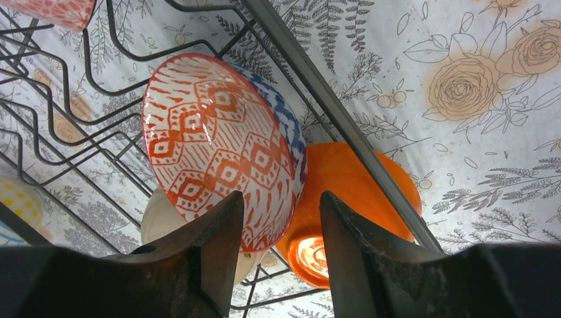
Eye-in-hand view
Centring the beige bowl near (162, 220) horizontally in the frame: does it need to travel right or left?
Options: left | right
right
Does moving the gripper forward 40 millimetres result in the fingertips passing the beige bowl near (162, 220)?
Options: No | Yes
Yes
To get to the beige bowl near (162, 220) in this view, which way must the orange bowl near (337, 173) slide, left or right?
Options: left | right
left
